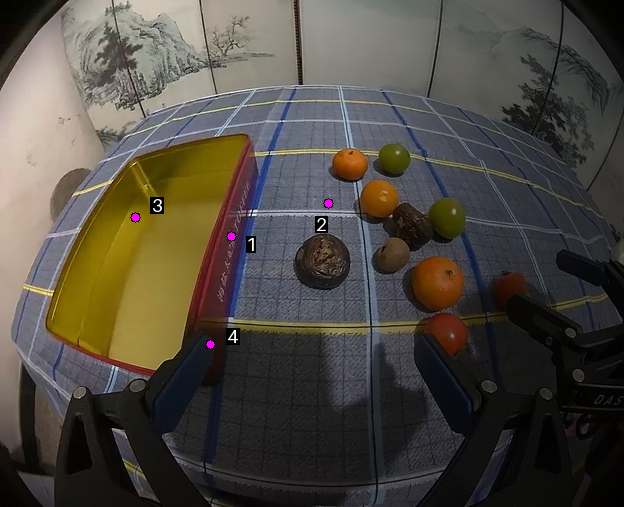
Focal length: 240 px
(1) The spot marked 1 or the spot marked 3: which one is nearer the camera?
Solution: The spot marked 1.
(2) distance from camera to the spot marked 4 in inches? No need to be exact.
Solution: About 4 inches.
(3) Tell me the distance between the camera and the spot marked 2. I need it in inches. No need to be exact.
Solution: About 9 inches.
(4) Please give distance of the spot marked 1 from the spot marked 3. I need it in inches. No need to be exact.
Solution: About 7 inches.
